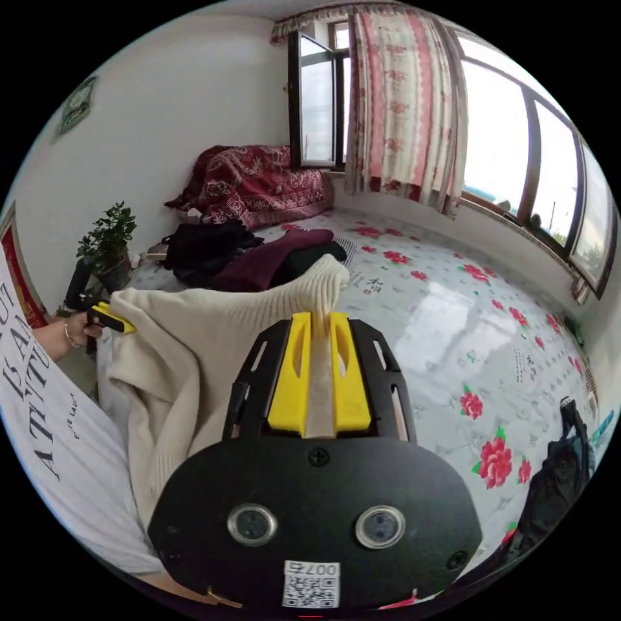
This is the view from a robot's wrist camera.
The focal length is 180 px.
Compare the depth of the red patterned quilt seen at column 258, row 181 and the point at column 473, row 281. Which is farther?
the red patterned quilt seen at column 258, row 181

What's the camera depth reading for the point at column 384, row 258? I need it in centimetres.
approx. 86.6 cm

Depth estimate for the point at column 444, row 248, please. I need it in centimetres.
approx. 103.3 cm

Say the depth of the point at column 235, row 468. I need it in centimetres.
approx. 4.0 cm

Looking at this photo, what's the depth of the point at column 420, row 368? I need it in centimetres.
approx. 43.2 cm

